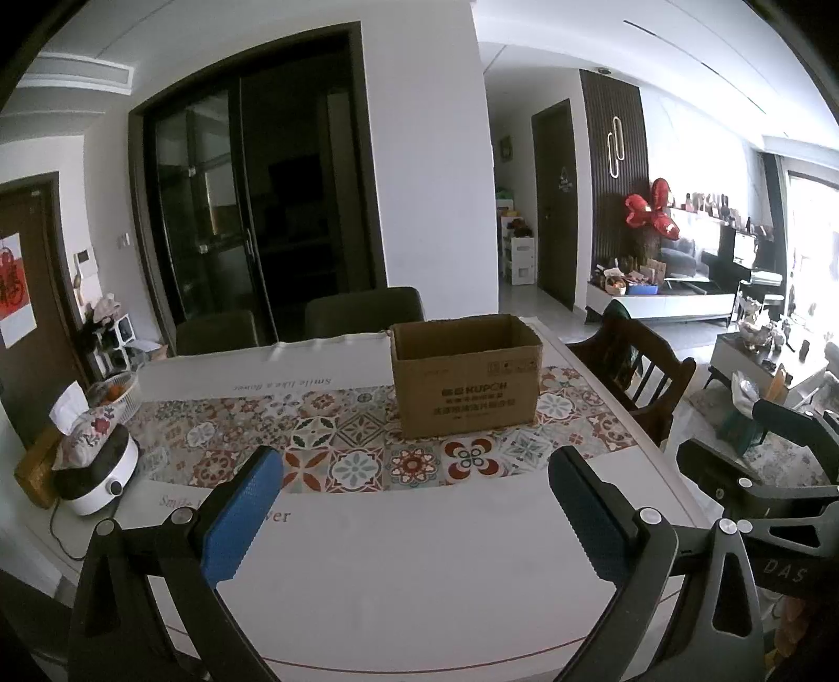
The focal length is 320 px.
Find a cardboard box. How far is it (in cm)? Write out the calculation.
Pixel: (467, 389)
Edge pixels: (394, 382), (540, 368)
Size in the image = sqrt((540 - 394)^2 + (382 - 368)^2) = 147 px
True size: about 22.9 cm
Distance from the camera = focal length * true size / size in the image = 320 * 22.9 / 147 = 49.9 cm
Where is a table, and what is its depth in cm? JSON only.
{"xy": [420, 577], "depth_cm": 31.2}
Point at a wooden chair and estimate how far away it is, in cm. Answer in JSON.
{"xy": [662, 357], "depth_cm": 60.1}
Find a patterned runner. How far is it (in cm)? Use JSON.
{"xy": [315, 446], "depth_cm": 53.5}
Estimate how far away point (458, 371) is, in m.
0.472
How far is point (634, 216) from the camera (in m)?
2.077
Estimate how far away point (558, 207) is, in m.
2.842
